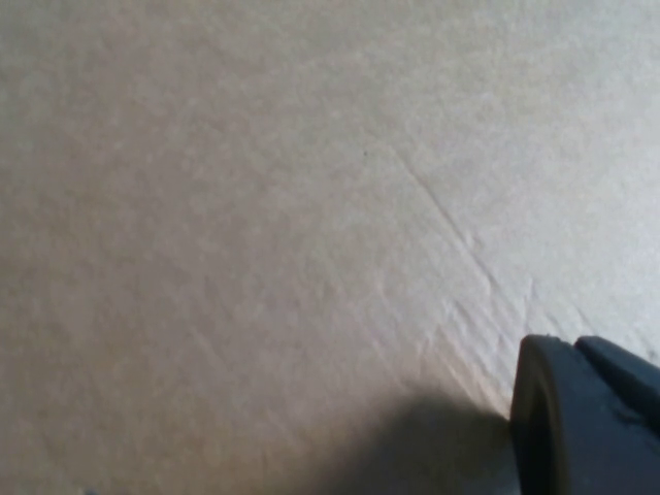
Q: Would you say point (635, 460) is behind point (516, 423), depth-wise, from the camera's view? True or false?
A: False
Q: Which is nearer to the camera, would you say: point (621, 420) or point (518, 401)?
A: Point (621, 420)
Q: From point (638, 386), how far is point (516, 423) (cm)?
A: Around 2.8 cm
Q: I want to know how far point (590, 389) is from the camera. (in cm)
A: Around 9.5 cm
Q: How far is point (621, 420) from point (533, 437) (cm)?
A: Around 1.9 cm
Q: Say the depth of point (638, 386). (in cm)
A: Around 9.4 cm
